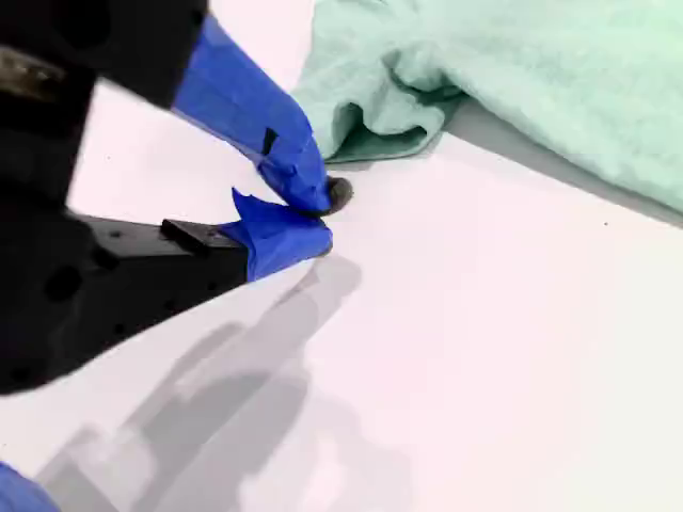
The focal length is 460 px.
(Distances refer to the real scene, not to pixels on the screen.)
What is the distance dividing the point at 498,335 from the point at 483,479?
3.6cm

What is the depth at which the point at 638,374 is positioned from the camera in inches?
4.09

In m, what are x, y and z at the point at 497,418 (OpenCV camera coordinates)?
(0.031, 0.044, 0.107)

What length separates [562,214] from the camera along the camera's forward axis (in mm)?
133

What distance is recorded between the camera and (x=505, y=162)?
0.153 meters

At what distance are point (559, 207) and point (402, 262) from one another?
0.160ft

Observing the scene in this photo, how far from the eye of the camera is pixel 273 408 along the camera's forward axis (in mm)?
126

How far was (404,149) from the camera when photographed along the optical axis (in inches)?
6.57

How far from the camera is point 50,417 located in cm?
14.7

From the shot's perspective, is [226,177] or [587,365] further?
[226,177]

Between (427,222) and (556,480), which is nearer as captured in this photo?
(556,480)

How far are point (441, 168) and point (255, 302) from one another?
8.0cm

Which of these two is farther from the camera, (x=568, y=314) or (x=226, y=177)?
(x=226, y=177)

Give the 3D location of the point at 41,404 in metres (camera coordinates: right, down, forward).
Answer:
(-0.103, 0.056, 0.151)

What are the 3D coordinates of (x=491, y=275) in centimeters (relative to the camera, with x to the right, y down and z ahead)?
(3.6, 0.9, 13.0)

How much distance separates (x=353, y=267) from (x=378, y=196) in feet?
0.100

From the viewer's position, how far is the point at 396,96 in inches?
6.79

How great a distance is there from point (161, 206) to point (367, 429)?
5.19 inches

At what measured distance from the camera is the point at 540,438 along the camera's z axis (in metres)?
0.102

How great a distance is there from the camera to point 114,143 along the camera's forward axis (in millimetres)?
236

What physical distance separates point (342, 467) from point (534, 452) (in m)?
0.044
